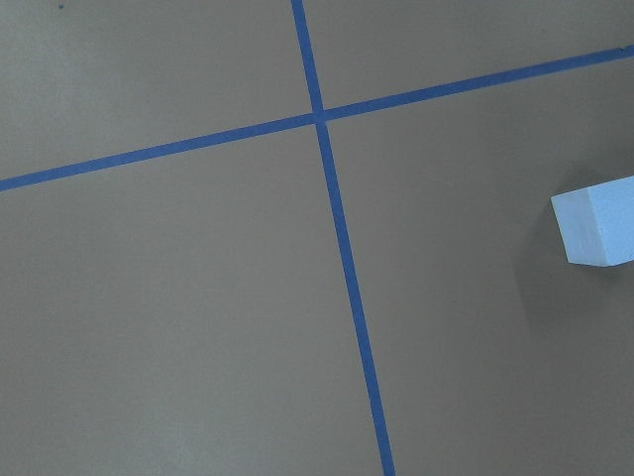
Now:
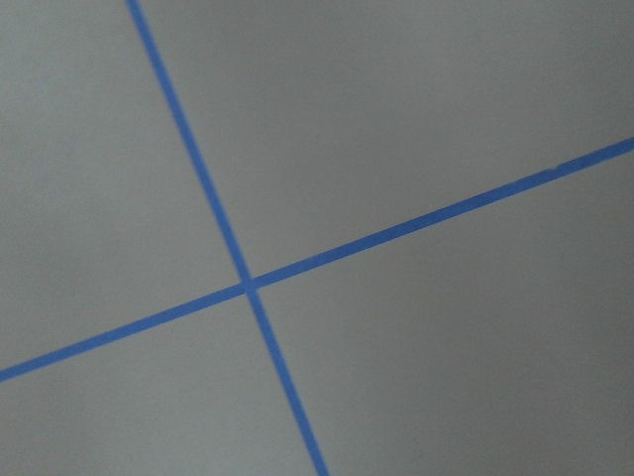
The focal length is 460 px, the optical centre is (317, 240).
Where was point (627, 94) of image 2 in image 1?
out of view
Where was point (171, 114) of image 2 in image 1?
out of view
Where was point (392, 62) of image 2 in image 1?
out of view
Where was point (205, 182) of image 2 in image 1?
out of view
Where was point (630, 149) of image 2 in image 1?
out of view
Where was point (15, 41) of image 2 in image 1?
out of view
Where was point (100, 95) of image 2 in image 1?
out of view
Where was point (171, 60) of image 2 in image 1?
out of view
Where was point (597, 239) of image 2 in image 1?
out of view
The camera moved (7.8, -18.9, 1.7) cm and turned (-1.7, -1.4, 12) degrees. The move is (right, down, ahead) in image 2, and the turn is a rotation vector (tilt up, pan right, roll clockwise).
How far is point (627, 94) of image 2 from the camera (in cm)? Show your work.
Same point in image 1: out of view, so can't triangulate
Estimated depth ≈ 35.0 cm
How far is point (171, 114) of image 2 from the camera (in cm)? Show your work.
Same point in image 1: out of view, so can't triangulate
Estimated depth ≈ 38.2 cm
